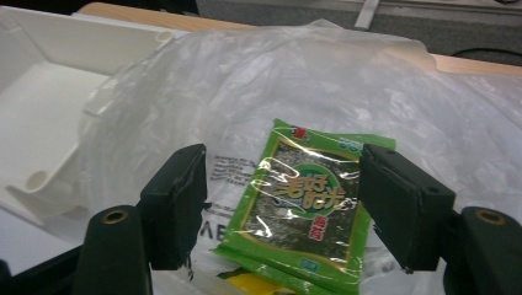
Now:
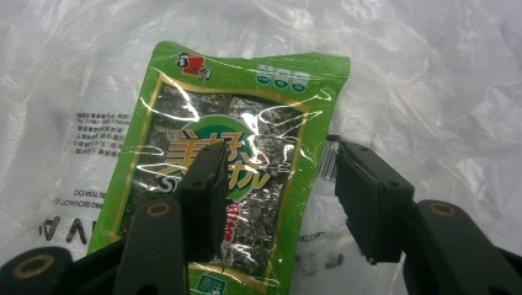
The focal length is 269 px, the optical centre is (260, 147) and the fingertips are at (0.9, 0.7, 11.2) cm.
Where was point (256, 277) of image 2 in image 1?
[338, 266]
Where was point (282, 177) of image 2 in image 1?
[354, 205]
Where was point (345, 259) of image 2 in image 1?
[395, 266]
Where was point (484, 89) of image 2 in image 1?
[480, 161]
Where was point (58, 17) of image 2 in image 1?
[218, 100]
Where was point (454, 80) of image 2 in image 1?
[462, 156]
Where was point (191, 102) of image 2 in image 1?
[296, 155]
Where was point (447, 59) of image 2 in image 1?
[457, 144]
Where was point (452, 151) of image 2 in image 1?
[464, 196]
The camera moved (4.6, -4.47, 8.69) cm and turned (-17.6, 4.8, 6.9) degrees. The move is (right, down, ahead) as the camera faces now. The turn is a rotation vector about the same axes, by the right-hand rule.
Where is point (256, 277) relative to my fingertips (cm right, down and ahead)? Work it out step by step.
In image 1: (338, 266)
Lens distortion: small
Without the rotation = (338, 266) rotated by (17.6, -4.8, -6.9) degrees = (317, 168)
Disparity in y = 168 − 277 = -109 px
Pixels from centre = 168 − 147 = 21 px
Depth = (focal length × move down − pixels from centre × move ahead) ÷ disparity = (269 × (-4.47) − 21 × 8.69) ÷ (-109) = (-1202.43 − 182.49) ÷ (-109) = -1384.92 ÷ (-109) = 12.7 cm
Right of the camera = (x − centre x) × depth ÷ focal length = (256 − 260) × 12.7 ÷ 269 = -0.2 cm
Down from the camera = (y − centre y) × depth ÷ focal length = (277 − 147) × 12.7 ÷ 269 = 6.1 cm
Offset = (right, down, depth) − fingertips = (-0.2, 6.1, 12.7) − (0.9, 0.7, 11.2) = (-1.1, 5.4, 1.5) cm
Between the fingers? no
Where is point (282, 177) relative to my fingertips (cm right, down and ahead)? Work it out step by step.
In image 1: (354, 205)
Lens distortion: small
Without the rotation = (354, 205) rotated by (17.6, -4.8, -6.9) degrees = (329, 111)
Disparity in y = 111 − 177 = -66 px
Pixels from centre = 111 − 147 = -36 px
Depth = (focal length × move down − pixels from centre × move ahead) ÷ disparity = (269 × (-4.47) − (-36) × 8.69) ÷ (-66) = (-1202.43 − (-312.84)) ÷ (-66) = -889.59 ÷ (-66) = 13.5 cm
Right of the camera = (x − centre x) × depth ÷ focal length = (282 − 260) × 13.5 ÷ 269 = 1.1 cm
Down from the camera = (y − centre y) × depth ÷ focal length = (177 − 147) × 13.5 ÷ 269 = 1.5 cm
Offset = (right, down, depth) − fingertips = (1.1, 1.5, 13.5) − (0.9, 0.7, 11.2) = (0.2, 0.8, 2.3) cm
Between the fingers? no
